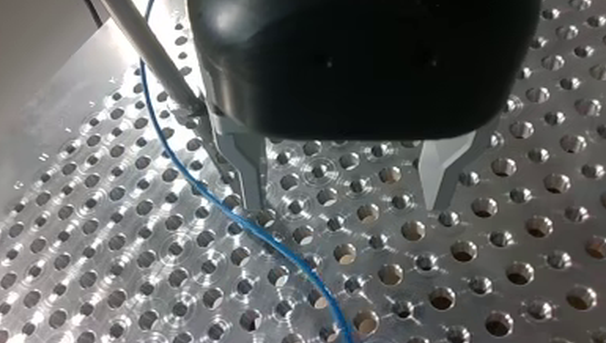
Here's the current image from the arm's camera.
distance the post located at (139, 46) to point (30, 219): 10.8 cm
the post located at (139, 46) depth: 21.7 cm
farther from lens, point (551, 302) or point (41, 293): point (41, 293)
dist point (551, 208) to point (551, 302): 3.6 cm
